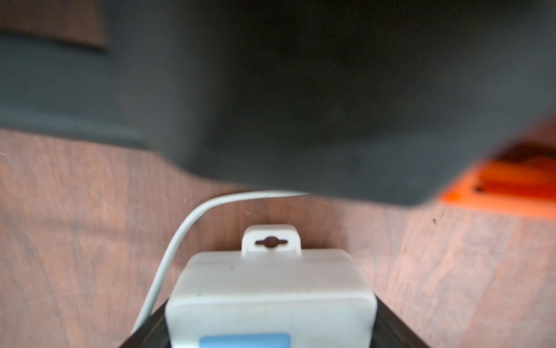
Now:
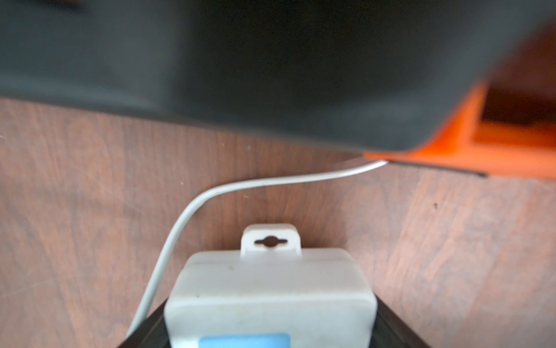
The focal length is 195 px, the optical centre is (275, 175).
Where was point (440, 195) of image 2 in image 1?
[439, 211]
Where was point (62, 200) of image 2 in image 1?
[64, 216]
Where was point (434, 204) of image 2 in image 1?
[433, 220]
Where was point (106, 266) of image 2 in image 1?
[106, 282]
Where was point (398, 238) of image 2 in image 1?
[398, 253]
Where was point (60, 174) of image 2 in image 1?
[63, 191]
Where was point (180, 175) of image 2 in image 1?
[183, 192]
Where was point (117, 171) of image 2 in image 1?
[120, 188]
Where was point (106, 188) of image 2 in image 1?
[108, 205]
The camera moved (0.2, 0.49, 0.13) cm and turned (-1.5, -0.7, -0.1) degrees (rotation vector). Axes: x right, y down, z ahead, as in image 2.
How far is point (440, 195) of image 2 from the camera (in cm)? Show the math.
Match in image 1: (439, 211)
Lens distortion: small
Corrected for the turn = (439, 211) rotated by (1.5, 0.7, 0.1) degrees = (442, 206)
Shift in y = 206 - 195 = 11 px
Pixels from centre = 206 - 175 = 31 px
Depth = (focal length * move down - pixels from centre * move ahead) / shift = (195 * 0.49 - 31 * 0.13) / 11 = (95.55 - 4.03) / 11 = 91.52 / 11 = 8.3 cm
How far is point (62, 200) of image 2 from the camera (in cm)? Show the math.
Match in image 1: (64, 216)
Lens distortion: small
Corrected for the turn = (64, 216) rotated by (1.5, 0.7, 0.1) degrees = (70, 210)
Shift in y = 210 - 200 = 10 px
Pixels from centre = 210 - 175 = 35 px
Depth = (focal length * move down - pixels from centre * move ahead) / shift = (195 * 0.49 - 35 * 0.13) / 10 = (95.55 - 4.55) / 10 = 91 / 10 = 9.1 cm
